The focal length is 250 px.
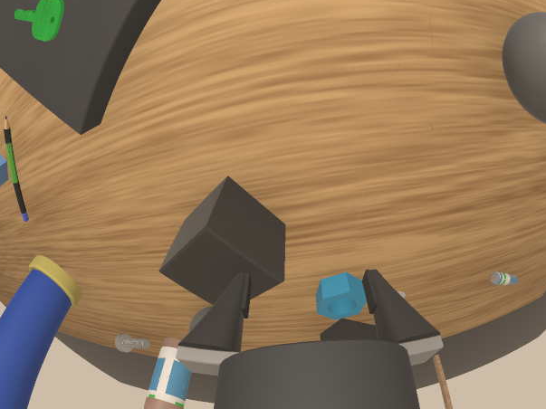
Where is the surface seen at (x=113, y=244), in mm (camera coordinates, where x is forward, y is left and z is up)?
(194, 146, -37)

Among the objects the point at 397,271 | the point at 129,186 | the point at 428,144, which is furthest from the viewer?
the point at 397,271

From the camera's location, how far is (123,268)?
0.212 m

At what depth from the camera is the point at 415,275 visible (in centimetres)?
19.5

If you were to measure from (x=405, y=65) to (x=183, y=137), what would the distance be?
132mm

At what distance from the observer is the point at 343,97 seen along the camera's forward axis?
0.120 m

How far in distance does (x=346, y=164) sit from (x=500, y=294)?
313 mm

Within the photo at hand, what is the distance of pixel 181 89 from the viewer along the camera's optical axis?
0.121 metres

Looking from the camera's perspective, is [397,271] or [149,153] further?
[397,271]

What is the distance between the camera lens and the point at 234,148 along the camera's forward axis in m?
0.140

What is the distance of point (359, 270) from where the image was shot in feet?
0.630

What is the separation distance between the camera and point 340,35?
0.334 ft

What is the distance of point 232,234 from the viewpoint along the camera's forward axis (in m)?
0.119

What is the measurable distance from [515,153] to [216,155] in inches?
8.59

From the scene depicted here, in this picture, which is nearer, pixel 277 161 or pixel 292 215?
pixel 277 161

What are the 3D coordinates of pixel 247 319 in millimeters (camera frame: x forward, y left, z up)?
(244, 27, -122)

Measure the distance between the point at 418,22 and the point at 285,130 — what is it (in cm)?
9.9

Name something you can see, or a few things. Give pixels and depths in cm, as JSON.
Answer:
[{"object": "bolt", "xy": [130, 343], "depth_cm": 29.0}, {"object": "nut", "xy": [340, 290], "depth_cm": 18.1}, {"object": "bottle", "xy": [167, 386], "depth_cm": 23.3}, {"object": "block", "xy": [227, 244], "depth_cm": 11.3}, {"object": "battery", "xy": [503, 279], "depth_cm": 18.4}, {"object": "pencil", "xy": [14, 169], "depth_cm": 14.8}]
